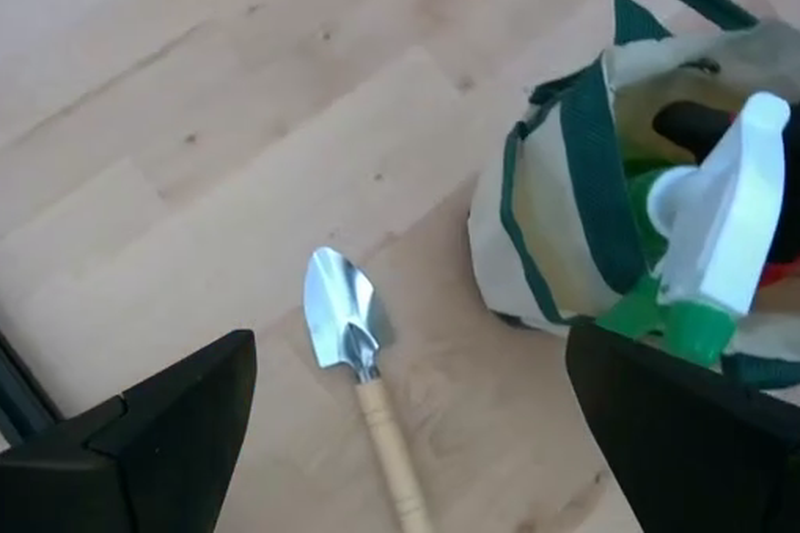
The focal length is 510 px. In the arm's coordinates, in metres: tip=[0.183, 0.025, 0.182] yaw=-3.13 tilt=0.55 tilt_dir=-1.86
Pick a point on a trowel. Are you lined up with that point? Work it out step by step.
Trowel: pixel (344, 313)
Going straight down, the gripper lands at: (319, 345)
Error right in the image ≈ 0.015 m
Error up in the image ≈ 0.019 m
Image right, in the arm's axes = (cos(yaw), sin(yaw)) = (cos(-3.13), sin(-3.13)) = (-1.000, -0.012)
Image up, in the arm's axes = (-sin(yaw), cos(yaw)) = (0.012, -1.000)
Move = error right * image right + error up * image up = 0.015 * (-1.000, -0.012) + 0.019 * (0.012, -1.000) = (-0.015, -0.019) m
Goal = tip + move = (0.183, 0.025) + (-0.015, -0.019) = (0.168, 0.006) m
Distance to move = sqrt((-0.015)^2 + (-0.019)^2) = 0.024 m
Lined up (within 0.02 m)? 0.024 >= 0.02, so no
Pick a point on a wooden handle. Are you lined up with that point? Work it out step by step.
Wooden handle: pixel (390, 444)
Going straight down, the gripper lands at: (319, 345)
Error right in the image ≈ 0.040 m
Error up in the image ≈ -0.054 m
Image right, in the arm's axes = (cos(yaw), sin(yaw)) = (cos(-3.13), sin(-3.13)) = (-1.000, -0.012)
Image up, in the arm's axes = (-sin(yaw), cos(yaw)) = (0.012, -1.000)
Move = error right * image right + error up * image up = 0.040 * (-1.000, -0.012) + (-0.054) * (0.012, -1.000) = (-0.041, 0.054) m
Goal = tip + move = (0.183, 0.025) + (-0.041, 0.054) = (0.142, 0.079) m
Distance to move = sqrt((-0.041)^2 + 0.054^2) = 0.068 m
Lined up (within 0.02 m)? 0.068 >= 0.02, so no
